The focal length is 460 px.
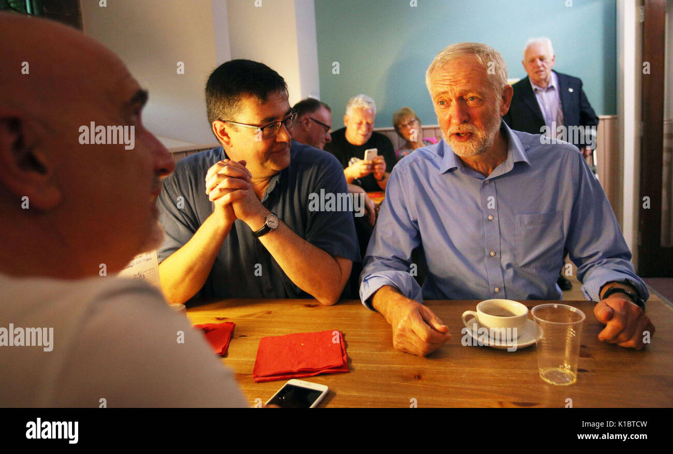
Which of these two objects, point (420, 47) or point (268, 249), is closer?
point (268, 249)

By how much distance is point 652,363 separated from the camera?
3.09 ft

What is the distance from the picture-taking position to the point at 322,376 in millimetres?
960

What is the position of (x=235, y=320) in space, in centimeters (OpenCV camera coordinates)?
(-28, 26, 129)

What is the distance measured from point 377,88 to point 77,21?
3.64m

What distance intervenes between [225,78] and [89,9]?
1822 millimetres

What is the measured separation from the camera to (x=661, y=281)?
3.90m

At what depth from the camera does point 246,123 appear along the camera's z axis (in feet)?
5.23

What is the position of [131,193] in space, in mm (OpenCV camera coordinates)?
(-180, -29, 405)

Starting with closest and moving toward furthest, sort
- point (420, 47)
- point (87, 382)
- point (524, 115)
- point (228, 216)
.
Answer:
1. point (87, 382)
2. point (228, 216)
3. point (524, 115)
4. point (420, 47)

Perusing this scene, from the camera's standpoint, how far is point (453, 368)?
0.96m

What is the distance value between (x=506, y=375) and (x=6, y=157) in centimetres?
90

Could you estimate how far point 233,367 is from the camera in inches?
39.7

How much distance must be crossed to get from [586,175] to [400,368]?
3.41ft

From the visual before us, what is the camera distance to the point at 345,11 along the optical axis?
16.9 ft

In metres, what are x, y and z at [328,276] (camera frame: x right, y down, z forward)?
(-0.02, 0.15, 1.43)

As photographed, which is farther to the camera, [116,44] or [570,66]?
[570,66]

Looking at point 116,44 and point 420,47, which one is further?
point 420,47

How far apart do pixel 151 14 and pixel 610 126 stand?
14.3ft

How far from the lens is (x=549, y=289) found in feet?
5.14

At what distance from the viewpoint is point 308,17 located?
472cm

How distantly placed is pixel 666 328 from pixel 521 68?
439 cm

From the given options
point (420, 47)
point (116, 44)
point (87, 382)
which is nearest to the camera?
point (87, 382)
